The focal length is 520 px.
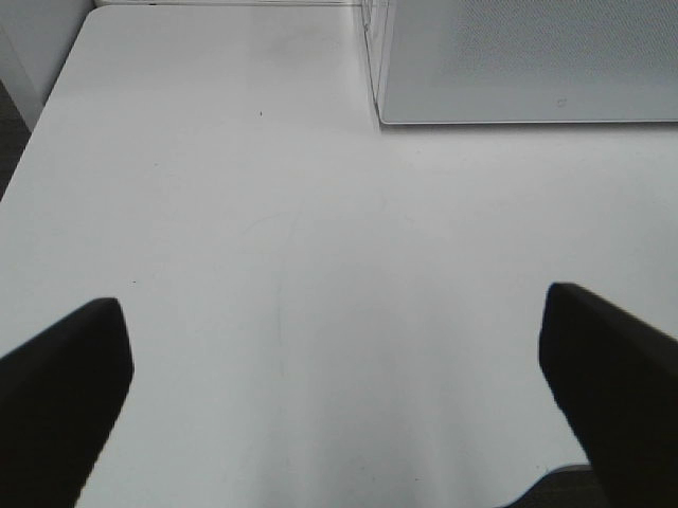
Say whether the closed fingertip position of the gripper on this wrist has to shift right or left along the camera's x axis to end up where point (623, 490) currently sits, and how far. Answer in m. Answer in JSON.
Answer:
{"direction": "right", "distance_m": 0.052}

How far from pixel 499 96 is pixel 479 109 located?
22mm

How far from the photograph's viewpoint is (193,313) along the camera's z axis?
400 mm

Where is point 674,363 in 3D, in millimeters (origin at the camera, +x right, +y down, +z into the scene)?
(54, 21, 84)

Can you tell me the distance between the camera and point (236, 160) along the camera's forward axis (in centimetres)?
50.8

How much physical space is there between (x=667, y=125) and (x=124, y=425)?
0.581m

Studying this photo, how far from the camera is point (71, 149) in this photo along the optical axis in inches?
20.13

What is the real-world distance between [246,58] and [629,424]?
0.597m

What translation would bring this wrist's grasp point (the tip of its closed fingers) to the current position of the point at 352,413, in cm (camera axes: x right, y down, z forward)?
(1.0, 9.2, 23.3)

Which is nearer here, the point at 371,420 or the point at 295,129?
the point at 371,420

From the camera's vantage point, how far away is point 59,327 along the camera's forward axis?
0.100m

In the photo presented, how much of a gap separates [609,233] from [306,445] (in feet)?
1.037

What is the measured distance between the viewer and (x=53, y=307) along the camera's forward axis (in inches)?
15.75

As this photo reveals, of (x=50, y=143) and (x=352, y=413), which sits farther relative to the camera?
(x=50, y=143)

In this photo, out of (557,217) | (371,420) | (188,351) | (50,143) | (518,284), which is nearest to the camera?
(371,420)

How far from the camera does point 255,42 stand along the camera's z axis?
0.640 meters

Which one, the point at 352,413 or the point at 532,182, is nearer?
the point at 352,413

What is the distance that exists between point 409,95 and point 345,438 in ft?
1.023

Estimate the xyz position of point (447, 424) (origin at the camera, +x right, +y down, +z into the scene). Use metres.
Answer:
(0.074, 0.130, 0.352)

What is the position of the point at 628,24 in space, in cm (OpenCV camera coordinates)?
(25.2, -17.8, 45.6)

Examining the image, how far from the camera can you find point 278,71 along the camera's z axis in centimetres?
60.4

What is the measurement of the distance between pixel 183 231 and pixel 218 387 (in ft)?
0.485

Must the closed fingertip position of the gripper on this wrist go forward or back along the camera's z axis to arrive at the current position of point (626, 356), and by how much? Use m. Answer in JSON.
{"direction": "back", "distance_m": 0.027}

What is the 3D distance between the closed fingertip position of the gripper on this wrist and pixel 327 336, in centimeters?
27.4

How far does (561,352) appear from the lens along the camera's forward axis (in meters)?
0.115

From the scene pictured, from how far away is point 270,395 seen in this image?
0.360 meters

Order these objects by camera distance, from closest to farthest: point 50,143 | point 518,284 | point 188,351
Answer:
point 188,351
point 518,284
point 50,143
